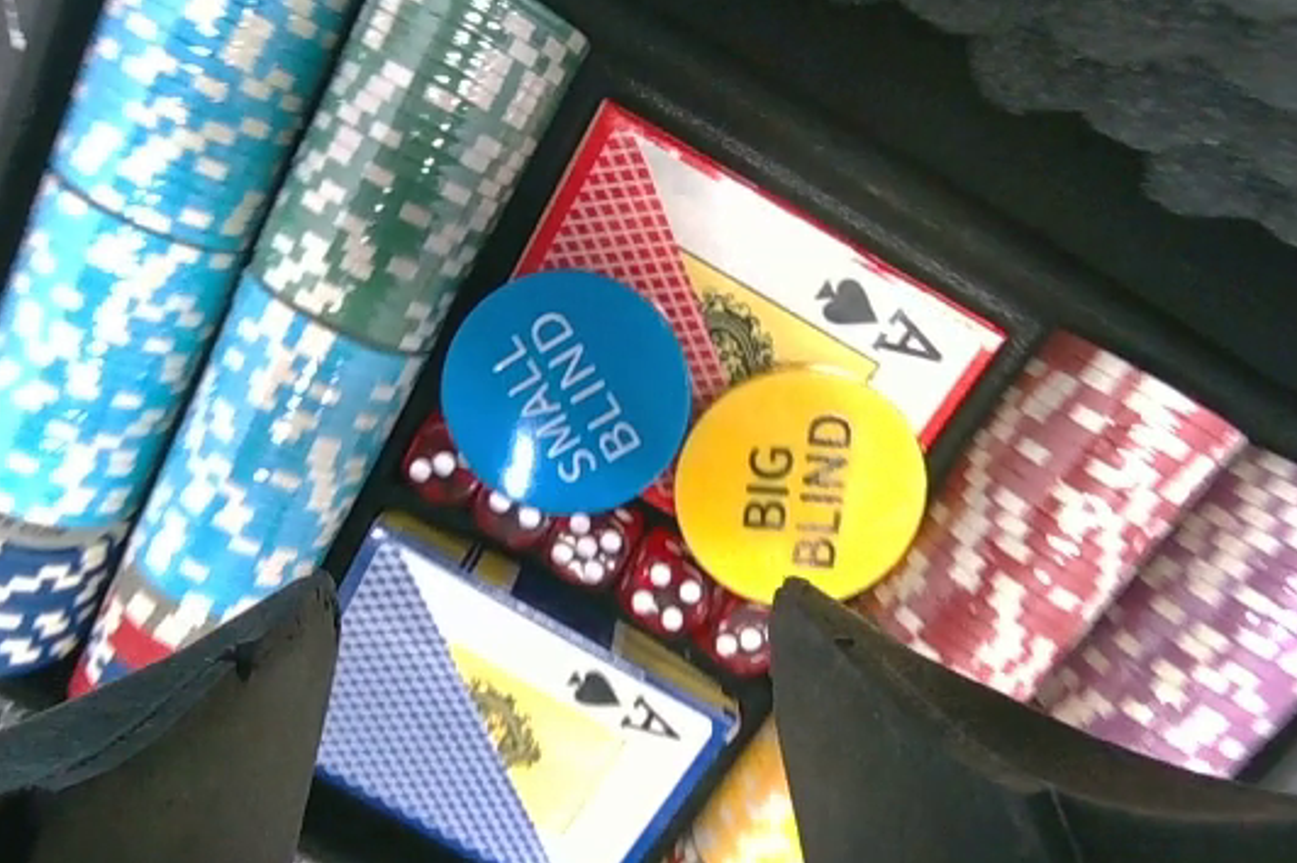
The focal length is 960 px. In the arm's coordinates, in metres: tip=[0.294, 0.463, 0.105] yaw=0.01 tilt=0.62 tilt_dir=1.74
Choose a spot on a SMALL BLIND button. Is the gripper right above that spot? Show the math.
SMALL BLIND button: pixel (561, 388)
Spot straight below the gripper: (577, 513)
Offset right in the image ≈ -0.003 m
Offset up in the image ≈ 0.026 m
Image right, in the arm's axes = (cos(yaw), sin(yaw)) = (cos(0.01), sin(0.01)) = (1.000, 0.010)
Image up, in the arm's axes = (-sin(yaw), cos(yaw)) = (-0.010, 1.000)
Move = offset right × image right + offset up × image up = -0.003 × (1.000, 0.010) + 0.026 × (-0.010, 1.000) = (-0.003, 0.026) m
New position = tip + move = (0.294, 0.463) + (-0.003, 0.026) = (0.291, 0.489) m
Distance to move = √((-0.003)² + 0.026²) = 0.026 m
Lined up (within 0.02 m)? 0.026 ≥ 0.02, so no
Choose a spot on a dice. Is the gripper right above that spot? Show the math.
Dice: pixel (618, 554)
Spot straight below the gripper: (577, 513)
Offset right in the image ≈ 0.008 m
Offset up in the image ≈ -0.011 m
Image right, in the arm's axes = (cos(yaw), sin(yaw)) = (cos(0.01), sin(0.01)) = (1.000, 0.010)
Image up, in the arm's axes = (-sin(yaw), cos(yaw)) = (-0.010, 1.000)
Move = offset right × image right + offset up × image up = 0.008 × (1.000, 0.010) + (-0.011) × (-0.010, 1.000) = (0.008, -0.011) m
New position = tip + move = (0.294, 0.463) + (0.008, -0.011) = (0.302, 0.452) m
Distance to move = √(0.008² + (-0.011)²) = 0.014 m
Lined up (within 0.02 m)? 0.014 < 0.02, so yes
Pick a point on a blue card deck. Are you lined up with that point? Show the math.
Blue card deck: pixel (510, 737)
Spot straight below the gripper: (577, 513)
Offset right in the image ≈ -0.015 m
Offset up in the image ≈ -0.054 m
Image right, in the arm's axes = (cos(yaw), sin(yaw)) = (cos(0.01), sin(0.01)) = (1.000, 0.010)
Image up, in the arm's axes = (-sin(yaw), cos(yaw)) = (-0.010, 1.000)
Move = offset right × image right + offset up × image up = -0.015 × (1.000, 0.010) + (-0.054) × (-0.010, 1.000) = (-0.014, -0.054) m
New position = tip + move = (0.294, 0.463) + (-0.014, -0.054) = (0.280, 0.409) m
Distance to move = √((-0.014)² + (-0.054)²) = 0.056 m
Lined up (within 0.02 m)? 0.056 ≥ 0.02, so no
